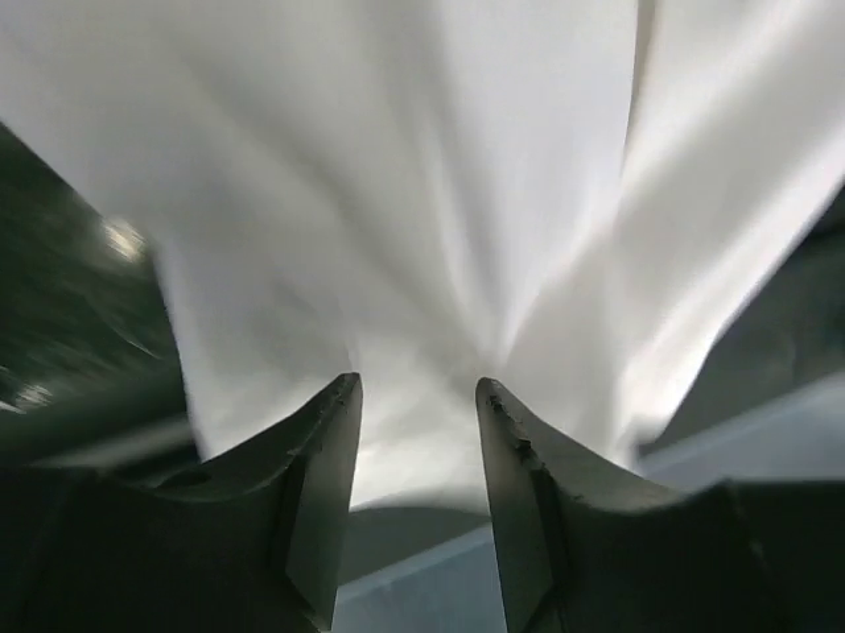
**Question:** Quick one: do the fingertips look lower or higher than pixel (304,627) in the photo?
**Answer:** higher

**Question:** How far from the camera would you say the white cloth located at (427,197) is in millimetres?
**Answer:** about 133 millimetres

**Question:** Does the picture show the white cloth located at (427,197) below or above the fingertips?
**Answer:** above

